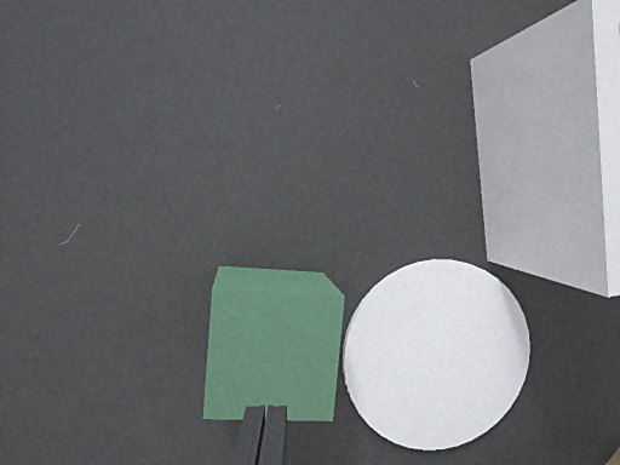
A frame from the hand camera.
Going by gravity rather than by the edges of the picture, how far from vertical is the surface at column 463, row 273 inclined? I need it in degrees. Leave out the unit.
90
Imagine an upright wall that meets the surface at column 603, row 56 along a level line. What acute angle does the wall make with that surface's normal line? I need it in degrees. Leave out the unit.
2
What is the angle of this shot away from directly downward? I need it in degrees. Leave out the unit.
10
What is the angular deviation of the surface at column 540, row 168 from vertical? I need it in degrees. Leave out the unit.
0
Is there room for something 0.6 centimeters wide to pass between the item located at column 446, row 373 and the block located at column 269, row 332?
Yes
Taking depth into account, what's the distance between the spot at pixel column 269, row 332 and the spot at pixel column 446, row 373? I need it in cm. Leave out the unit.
9.8
